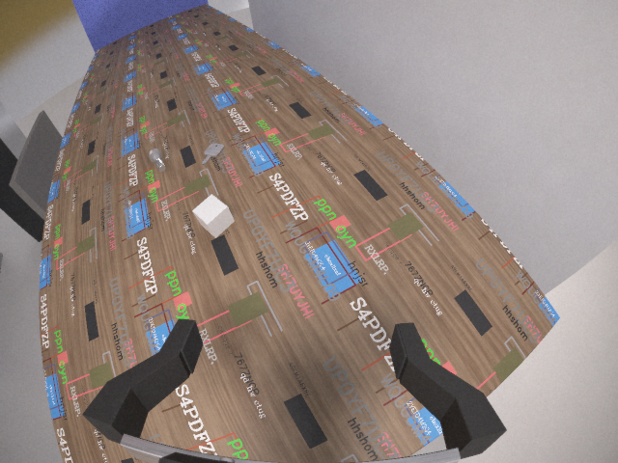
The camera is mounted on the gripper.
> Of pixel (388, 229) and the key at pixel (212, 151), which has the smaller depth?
I'd say pixel (388, 229).
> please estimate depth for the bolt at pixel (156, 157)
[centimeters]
Roughly 42.4 cm from the viewpoint.
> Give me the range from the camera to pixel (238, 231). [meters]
Somewhere near 0.354 m.
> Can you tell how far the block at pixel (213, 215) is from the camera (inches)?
It's roughly 13.0 in from the lens.
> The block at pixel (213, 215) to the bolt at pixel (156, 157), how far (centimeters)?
It comes to 19.5 cm.
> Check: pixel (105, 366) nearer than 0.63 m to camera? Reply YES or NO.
YES
